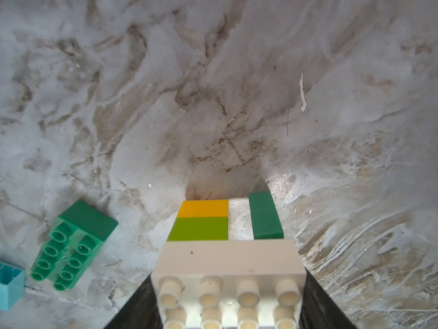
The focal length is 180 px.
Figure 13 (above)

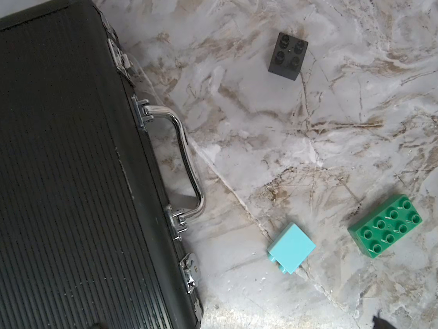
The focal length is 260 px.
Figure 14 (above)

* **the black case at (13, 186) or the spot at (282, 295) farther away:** The spot at (282, 295).
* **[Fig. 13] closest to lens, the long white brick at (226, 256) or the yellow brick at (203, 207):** The long white brick.
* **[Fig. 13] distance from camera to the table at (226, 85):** 103 mm.
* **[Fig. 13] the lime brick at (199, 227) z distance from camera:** 100 mm.
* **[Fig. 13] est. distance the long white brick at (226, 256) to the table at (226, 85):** 81 mm.
